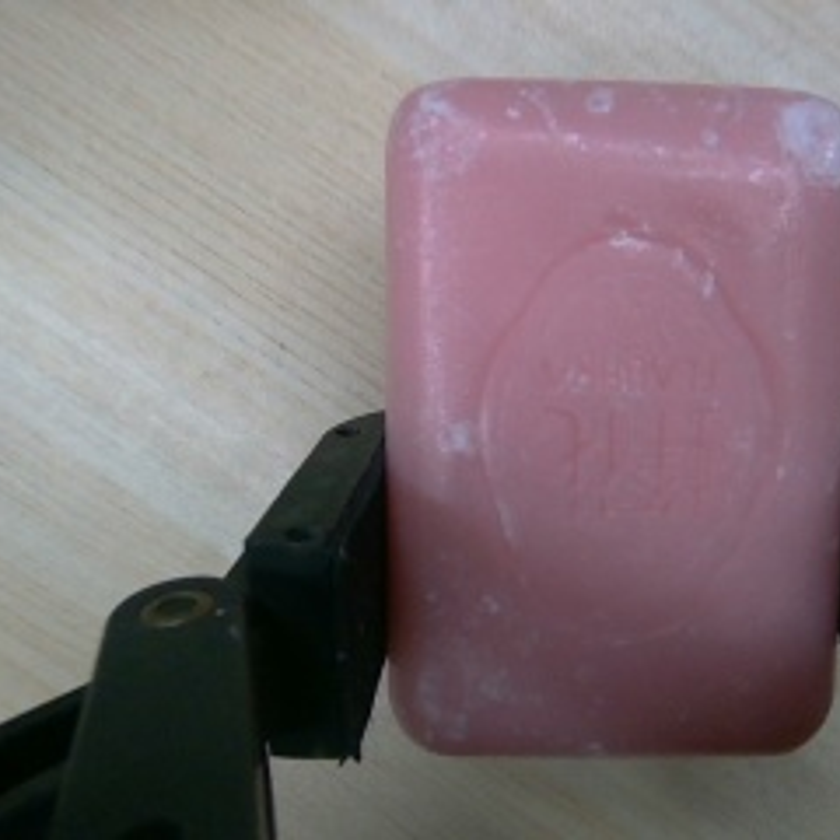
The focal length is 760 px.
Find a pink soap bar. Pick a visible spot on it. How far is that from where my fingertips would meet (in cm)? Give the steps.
Where the fingertips would meet: pixel (598, 463), depth ~ 11.2 cm
Pink soap bar: pixel (624, 218), depth ~ 7.7 cm
Forward = object depth - fingertip depth = 7.7 - 11.2 = -3.5 cm
Right of the fingertips ~ 0.0 cm
Down from the fingertips ~ -2.7 cm
Distance = sqrt(forward**2 + right**2 + down**2) = sqrt((-3.5)**2 + 0.0**2 + (-2.7)**2) = 4.4 cm
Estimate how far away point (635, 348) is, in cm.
7.8
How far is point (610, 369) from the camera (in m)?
0.079
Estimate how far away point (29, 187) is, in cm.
12.3
